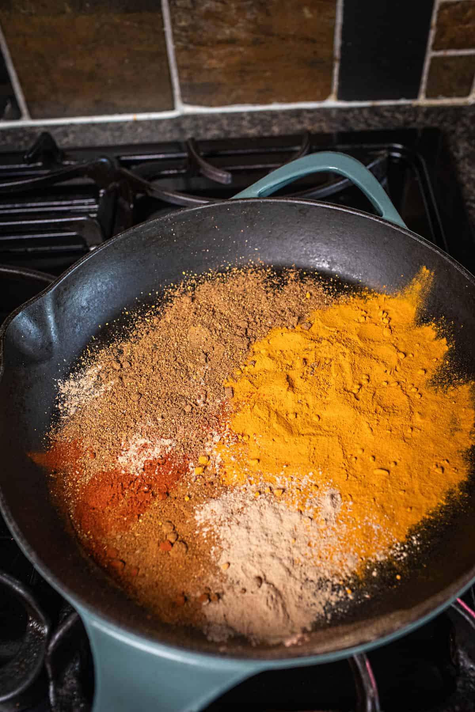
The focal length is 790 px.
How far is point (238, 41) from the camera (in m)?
0.617
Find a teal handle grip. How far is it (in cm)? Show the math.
Location: (324, 167)
Edges: (234, 195), (384, 189)
Span in the image = √((384 - 234)² + (195 - 189)²) = 150 px
Physical span ≈ 9.4 cm
Depth = focal length · physical span / span in the image = 790 · 9.4 / 150 = 49.5 cm
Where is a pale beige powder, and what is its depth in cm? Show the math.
Location: (272, 565)
Edges: (252, 491), (286, 638)
Span in the image = √((286 - 252)² + (638 - 491)²) = 151 px
Physical span ≈ 7.1 cm
Depth = focal length · physical span / span in the image = 790 · 7.1 / 151 = 37.1 cm
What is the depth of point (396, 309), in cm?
48.3
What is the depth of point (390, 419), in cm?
42.3
